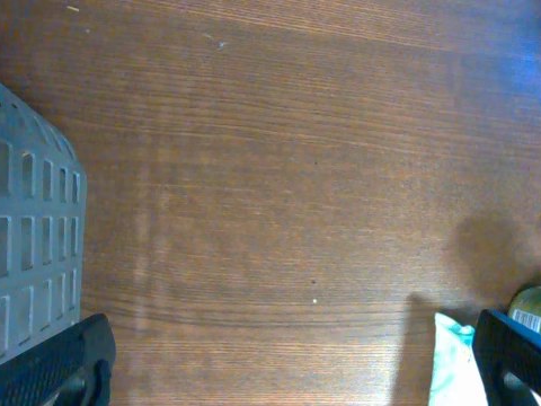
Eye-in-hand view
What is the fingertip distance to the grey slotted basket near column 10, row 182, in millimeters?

172

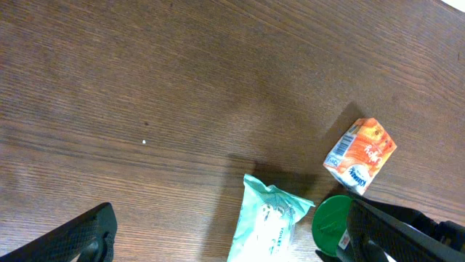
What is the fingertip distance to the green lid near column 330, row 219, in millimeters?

203

